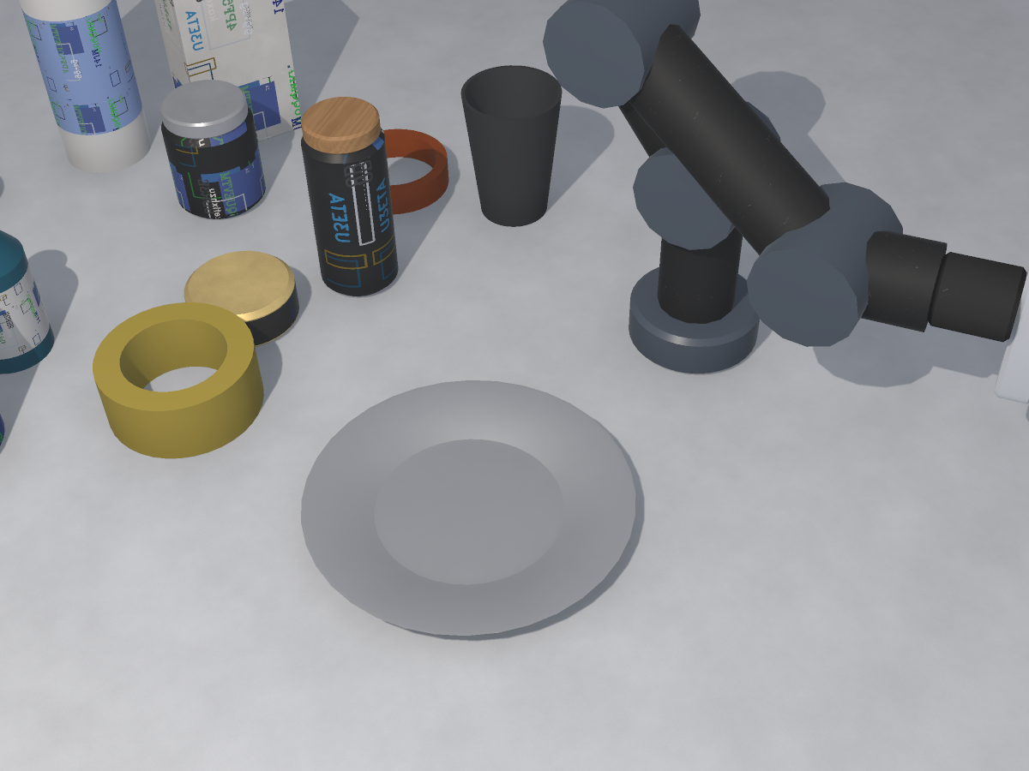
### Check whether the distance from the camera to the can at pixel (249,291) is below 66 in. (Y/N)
Y.

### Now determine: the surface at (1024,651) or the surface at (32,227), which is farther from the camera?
The surface at (32,227).

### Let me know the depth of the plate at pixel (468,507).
Approx. 35.4 in.

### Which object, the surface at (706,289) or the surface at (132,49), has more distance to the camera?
The surface at (132,49).

